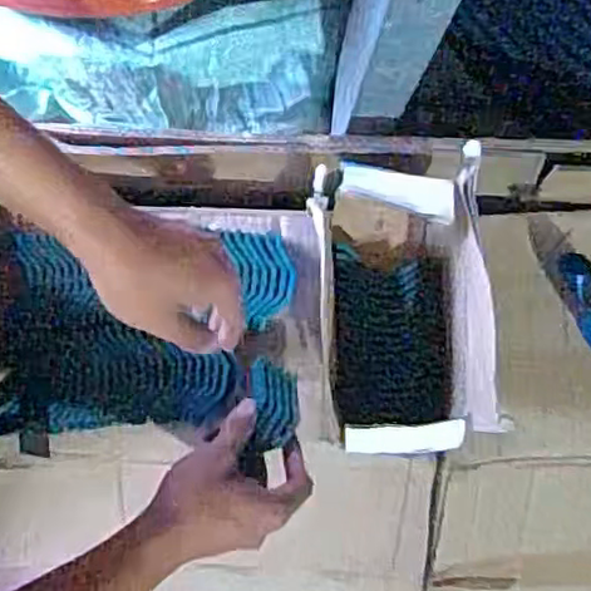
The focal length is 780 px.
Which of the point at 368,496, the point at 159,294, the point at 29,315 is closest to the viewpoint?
the point at 159,294

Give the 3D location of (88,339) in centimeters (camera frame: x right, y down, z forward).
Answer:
(-17.0, 3.5, 63.3)

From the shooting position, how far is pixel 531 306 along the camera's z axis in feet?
2.190

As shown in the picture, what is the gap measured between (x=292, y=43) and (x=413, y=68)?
0.627 ft

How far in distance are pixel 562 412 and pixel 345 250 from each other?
22.2cm

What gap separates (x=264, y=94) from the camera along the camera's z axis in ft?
2.329

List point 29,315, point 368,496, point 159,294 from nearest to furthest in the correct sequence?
point 159,294
point 29,315
point 368,496

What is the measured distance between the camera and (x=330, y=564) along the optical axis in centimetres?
74.0

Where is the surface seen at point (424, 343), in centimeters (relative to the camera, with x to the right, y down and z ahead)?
(9.9, 3.6, 61.2)

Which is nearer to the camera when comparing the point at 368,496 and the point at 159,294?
the point at 159,294

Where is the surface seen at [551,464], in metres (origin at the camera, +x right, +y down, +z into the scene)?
(0.213, 0.140, 0.675)

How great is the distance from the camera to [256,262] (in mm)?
642

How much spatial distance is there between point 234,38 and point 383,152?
17.3 centimetres

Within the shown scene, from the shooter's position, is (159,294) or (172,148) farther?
(172,148)

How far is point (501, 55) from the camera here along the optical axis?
691 millimetres

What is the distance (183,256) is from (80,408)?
8.34 inches

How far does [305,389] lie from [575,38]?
0.358 m

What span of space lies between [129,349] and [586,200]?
41.3cm

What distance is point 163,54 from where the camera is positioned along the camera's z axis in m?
0.675

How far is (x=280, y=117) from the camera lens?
723mm

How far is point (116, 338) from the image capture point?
636 millimetres

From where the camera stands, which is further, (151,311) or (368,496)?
(368,496)

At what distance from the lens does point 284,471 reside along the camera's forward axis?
58.8 cm
